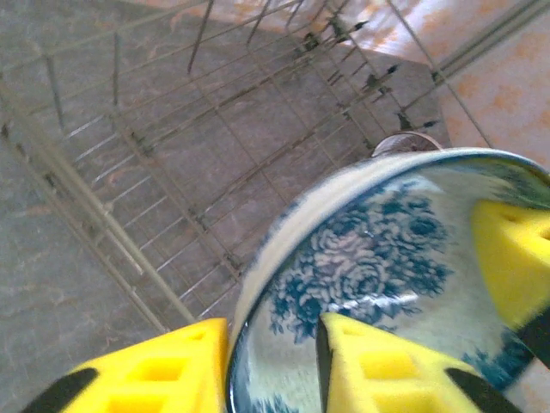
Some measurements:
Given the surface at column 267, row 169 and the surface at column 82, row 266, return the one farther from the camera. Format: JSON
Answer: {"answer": "surface at column 267, row 169"}
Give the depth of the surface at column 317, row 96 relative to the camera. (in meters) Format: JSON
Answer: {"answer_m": 0.586}
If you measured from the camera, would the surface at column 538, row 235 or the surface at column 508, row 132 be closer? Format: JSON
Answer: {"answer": "surface at column 538, row 235"}
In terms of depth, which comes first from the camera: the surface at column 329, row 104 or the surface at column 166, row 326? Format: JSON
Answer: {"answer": "surface at column 166, row 326"}
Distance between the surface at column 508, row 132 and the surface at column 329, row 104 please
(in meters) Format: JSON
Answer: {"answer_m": 0.374}
